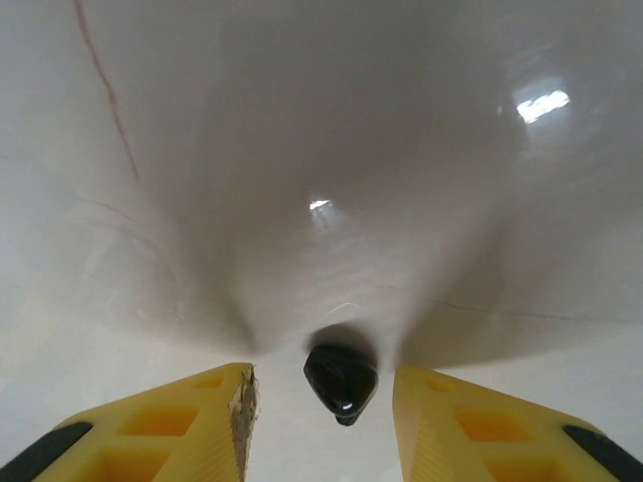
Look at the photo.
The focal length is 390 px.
[INFO] range to the point at <134, 146> (inches): 2.5
[INFO] larger camera distance the point at <573, 117> or the black earbud at pixel <342, 382>: black earbud at pixel <342, 382>
[INFO] range to the point at <340, 290> (inches): 3.2
[INFO] Euclidean distance the black earbud at pixel <342, 382> to the point at <573, 117> (inches): 2.6
